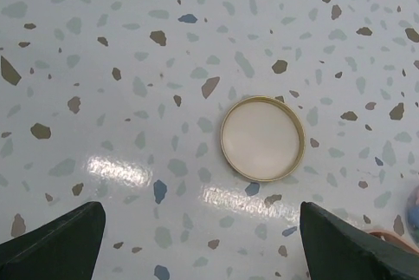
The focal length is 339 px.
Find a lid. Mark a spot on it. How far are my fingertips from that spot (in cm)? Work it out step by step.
Where the fingertips would meet: pixel (200, 210), depth ≈ 14.8 cm
Lid: pixel (263, 139), depth ≈ 33.9 cm
Ahead = object depth - fingertip depth = 33.9 - 14.8 = 19.1 cm
Right of the fingertips ≈ 5.2 cm
Down from the fingertips ≈ -4.0 cm
Distance = sqrt(ahead^2 + right^2 + down^2) = sqrt(19.1^2 + 5.2^2 + (-4.0)^2) = 20.2 cm
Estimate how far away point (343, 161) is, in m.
0.35
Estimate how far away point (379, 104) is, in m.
0.37
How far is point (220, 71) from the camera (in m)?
0.35
